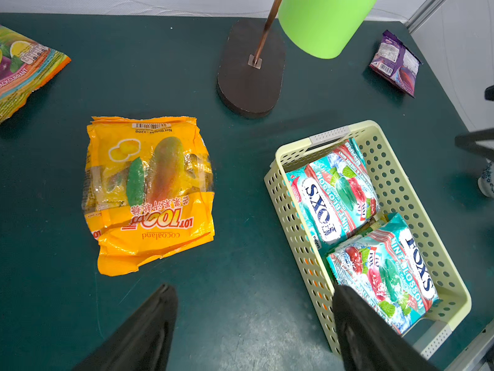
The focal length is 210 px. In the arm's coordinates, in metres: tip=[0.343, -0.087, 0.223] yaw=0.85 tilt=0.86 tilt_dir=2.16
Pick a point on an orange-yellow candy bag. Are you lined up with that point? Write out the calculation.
Orange-yellow candy bag: pixel (148, 195)
Going straight down, the gripper lands at: (211, 274)
Gap right in the image ≈ -0.085 m
Gap up in the image ≈ 0.086 m
Image right, in the arm's axes = (cos(yaw), sin(yaw)) = (cos(0.85), sin(0.85)) = (0.660, 0.751)
Image up, in the arm's axes = (-sin(yaw), cos(yaw)) = (-0.751, 0.660)
Move = gap right · image right + gap up · image up = -0.085 · (0.660, 0.751) + 0.086 · (-0.751, 0.660) = (-0.121, -0.007) m
Target = tip + move = (0.343, -0.087) + (-0.121, -0.007) = (0.222, -0.094) m
Distance to move = √((-0.121)² + (-0.007)²) = 0.121 m
Lined up (within 0.02 m)? 0.121 ≥ 0.02, so no
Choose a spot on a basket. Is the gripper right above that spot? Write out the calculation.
Basket: pixel (397, 197)
Going straight down, the gripper lands at: (211, 274)
Gap right in the image ≈ 0.295 m
Gap up in the image ≈ 0.107 m
Image right, in the arm's axes = (cos(yaw), sin(yaw)) = (cos(0.85), sin(0.85)) = (0.660, 0.751)
Image up, in the arm's axes = (-sin(yaw), cos(yaw)) = (-0.751, 0.660)
Move = gap right · image right + gap up · image up = 0.295 · (0.660, 0.751) + 0.107 · (-0.751, 0.660) = (0.114, 0.292) m
Target = tip + move = (0.343, -0.087) + (0.114, 0.292) = (0.457, 0.205) m
Distance to move = √(0.114² + 0.292²) = 0.313 m
Lined up (within 0.02 m)? 0.313 ≥ 0.02, so no
